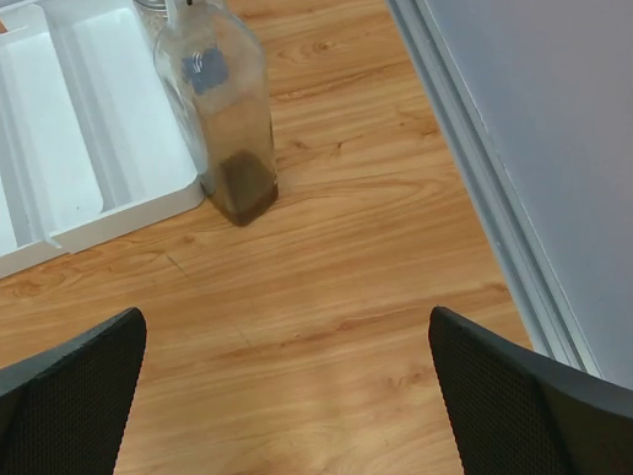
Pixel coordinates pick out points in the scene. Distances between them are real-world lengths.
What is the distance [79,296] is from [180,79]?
0.238m

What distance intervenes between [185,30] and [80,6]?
347mm

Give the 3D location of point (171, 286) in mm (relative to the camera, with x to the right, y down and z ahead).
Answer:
(-128, 43, 411)

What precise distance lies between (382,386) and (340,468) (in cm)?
7.1

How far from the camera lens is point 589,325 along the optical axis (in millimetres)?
441

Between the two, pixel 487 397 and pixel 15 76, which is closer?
pixel 487 397

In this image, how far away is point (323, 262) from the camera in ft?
1.391

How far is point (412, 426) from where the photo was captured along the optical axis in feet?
1.235

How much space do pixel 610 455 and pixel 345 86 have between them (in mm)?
467

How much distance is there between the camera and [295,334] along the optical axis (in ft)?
1.311

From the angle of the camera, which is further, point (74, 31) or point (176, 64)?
point (74, 31)

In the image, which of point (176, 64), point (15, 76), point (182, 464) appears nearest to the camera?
point (176, 64)

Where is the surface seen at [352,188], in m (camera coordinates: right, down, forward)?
(0.034, -0.046, 0.452)

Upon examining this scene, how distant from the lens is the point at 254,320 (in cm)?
40.3

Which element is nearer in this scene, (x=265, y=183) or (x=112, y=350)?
(x=112, y=350)

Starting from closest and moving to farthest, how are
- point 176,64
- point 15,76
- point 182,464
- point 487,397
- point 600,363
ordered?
point 487,397 → point 176,64 → point 182,464 → point 600,363 → point 15,76

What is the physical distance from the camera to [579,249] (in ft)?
1.426

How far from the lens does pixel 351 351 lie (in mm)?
396

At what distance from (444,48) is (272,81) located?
0.217 metres

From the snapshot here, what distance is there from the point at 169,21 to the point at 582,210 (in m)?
0.362

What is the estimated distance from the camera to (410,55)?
0.530 meters

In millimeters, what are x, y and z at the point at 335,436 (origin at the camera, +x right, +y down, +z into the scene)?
(15, 157, 371)

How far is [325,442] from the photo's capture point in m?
0.369
